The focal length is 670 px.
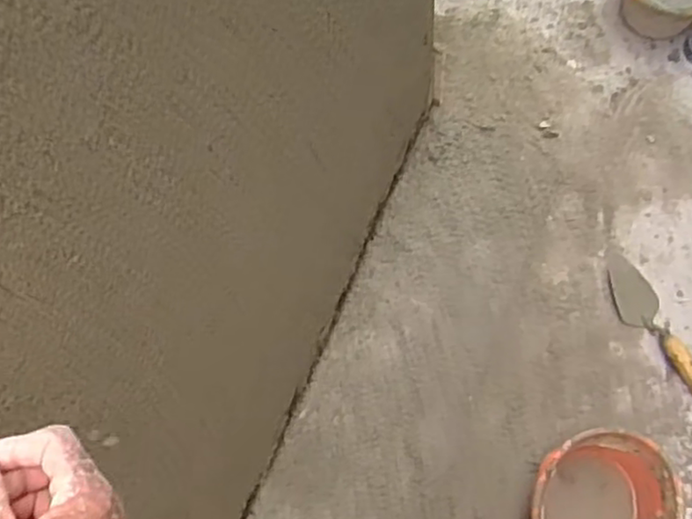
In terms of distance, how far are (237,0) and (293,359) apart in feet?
2.475

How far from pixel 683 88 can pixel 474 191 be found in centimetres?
54.9

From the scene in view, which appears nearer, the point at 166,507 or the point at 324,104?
the point at 324,104

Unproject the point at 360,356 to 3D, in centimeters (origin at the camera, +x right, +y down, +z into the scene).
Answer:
(3.1, 19.3, 133.3)

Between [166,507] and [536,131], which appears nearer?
[166,507]

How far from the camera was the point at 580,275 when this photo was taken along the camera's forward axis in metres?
1.376

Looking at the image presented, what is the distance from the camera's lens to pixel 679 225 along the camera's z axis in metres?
1.391

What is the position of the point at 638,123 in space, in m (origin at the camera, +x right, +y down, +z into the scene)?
(0.661, -0.307, 1.480)

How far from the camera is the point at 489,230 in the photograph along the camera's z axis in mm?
1414

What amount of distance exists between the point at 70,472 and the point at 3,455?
0.047 meters

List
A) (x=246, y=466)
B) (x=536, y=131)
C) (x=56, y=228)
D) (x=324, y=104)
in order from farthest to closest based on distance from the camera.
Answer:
(x=536, y=131) > (x=246, y=466) > (x=324, y=104) > (x=56, y=228)

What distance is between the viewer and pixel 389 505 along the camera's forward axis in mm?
1240

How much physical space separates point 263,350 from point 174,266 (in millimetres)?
503

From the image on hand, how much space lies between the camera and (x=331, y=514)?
1.233 m

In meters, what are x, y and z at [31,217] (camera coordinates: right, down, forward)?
(-0.183, -0.024, 0.395)

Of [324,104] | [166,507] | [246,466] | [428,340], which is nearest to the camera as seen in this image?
[324,104]

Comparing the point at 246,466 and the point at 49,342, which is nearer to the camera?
the point at 49,342

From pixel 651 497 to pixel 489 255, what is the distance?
534 millimetres

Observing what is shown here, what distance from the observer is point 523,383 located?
131.4 centimetres

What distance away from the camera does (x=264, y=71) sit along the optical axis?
2.015ft

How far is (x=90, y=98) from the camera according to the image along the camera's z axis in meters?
0.405

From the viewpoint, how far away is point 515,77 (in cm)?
156.6

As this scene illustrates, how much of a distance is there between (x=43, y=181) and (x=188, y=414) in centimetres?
71.3
